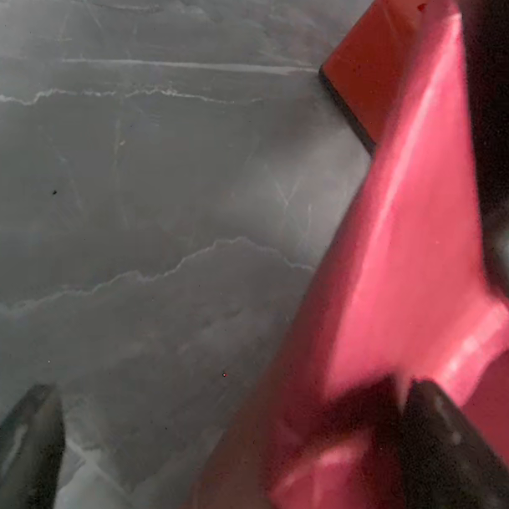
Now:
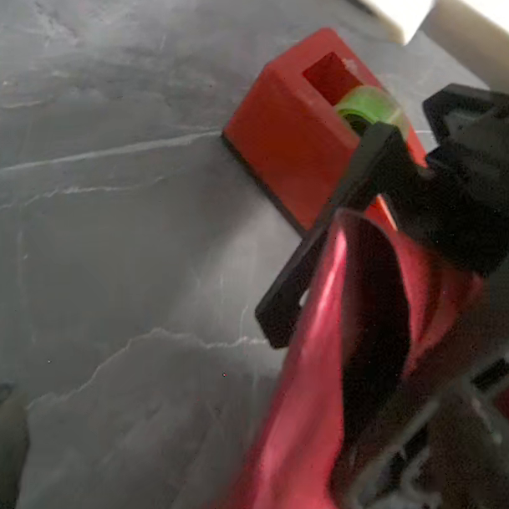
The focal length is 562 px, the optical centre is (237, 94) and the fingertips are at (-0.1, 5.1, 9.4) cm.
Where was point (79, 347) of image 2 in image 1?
[167, 236]
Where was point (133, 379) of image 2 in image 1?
[216, 278]
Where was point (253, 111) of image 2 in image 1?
[356, 40]
